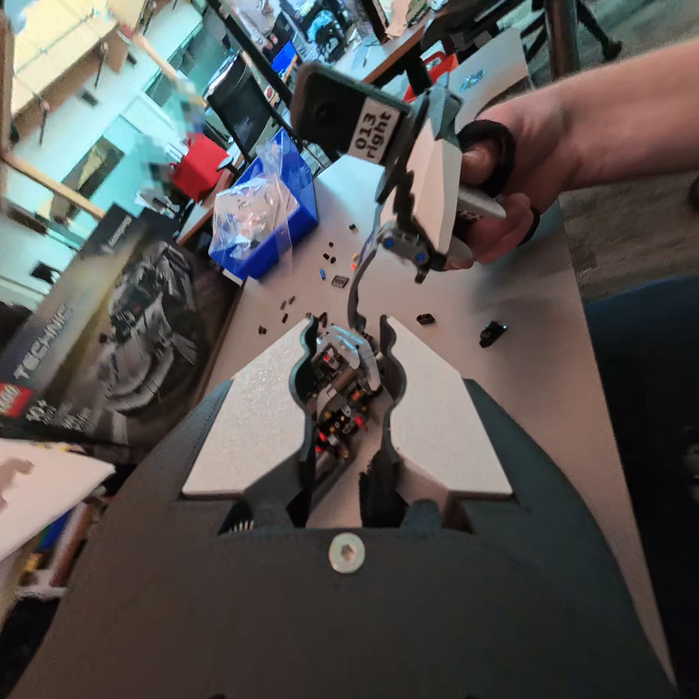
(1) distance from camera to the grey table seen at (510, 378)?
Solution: 8.6 inches
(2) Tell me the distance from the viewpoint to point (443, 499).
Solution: 2.5 inches
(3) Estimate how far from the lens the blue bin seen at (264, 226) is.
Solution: 22.6 inches
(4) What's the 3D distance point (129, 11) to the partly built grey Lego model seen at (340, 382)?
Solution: 310.8 inches
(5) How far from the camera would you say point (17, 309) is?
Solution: 49.8 inches
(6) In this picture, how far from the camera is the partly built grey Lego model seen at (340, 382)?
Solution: 10.3 inches
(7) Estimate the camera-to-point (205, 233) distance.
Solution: 97.4 inches
